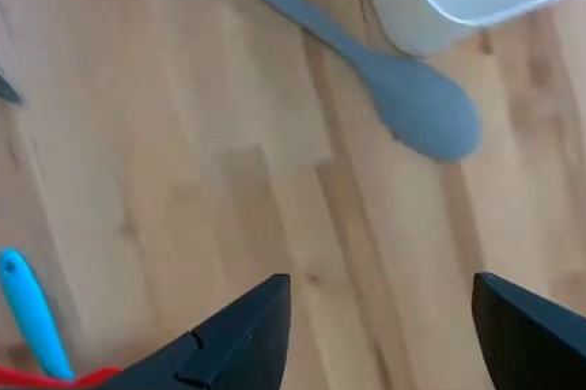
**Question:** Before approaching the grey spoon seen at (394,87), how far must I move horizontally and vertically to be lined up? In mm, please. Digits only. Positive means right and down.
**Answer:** (19, -35)

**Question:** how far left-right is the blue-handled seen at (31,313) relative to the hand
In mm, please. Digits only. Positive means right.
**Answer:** -194

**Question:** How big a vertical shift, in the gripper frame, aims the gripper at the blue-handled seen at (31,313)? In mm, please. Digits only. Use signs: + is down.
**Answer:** 83

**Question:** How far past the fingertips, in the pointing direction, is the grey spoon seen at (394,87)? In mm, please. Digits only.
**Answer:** 216

